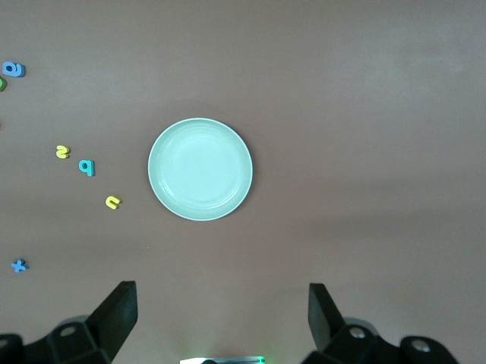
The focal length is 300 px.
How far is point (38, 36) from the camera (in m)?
0.53
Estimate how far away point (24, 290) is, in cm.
64.0
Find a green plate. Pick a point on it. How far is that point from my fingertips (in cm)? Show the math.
Where the fingertips would meet: at (225, 290), depth ≈ 16.4 cm
Green plate: at (200, 169), depth ≈ 57.7 cm
Ahead = object depth − fingertip depth = 57.7 − 16.4 = 41.3 cm
Right of the fingertips ≈ -7.6 cm
Down from the fingertips ≈ -8.7 cm
Straight-line distance = √(ahead² + right² + down²) = √(41.3² + (-7.6)² + (-8.7)²) = 42.9 cm
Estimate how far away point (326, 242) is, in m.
0.61
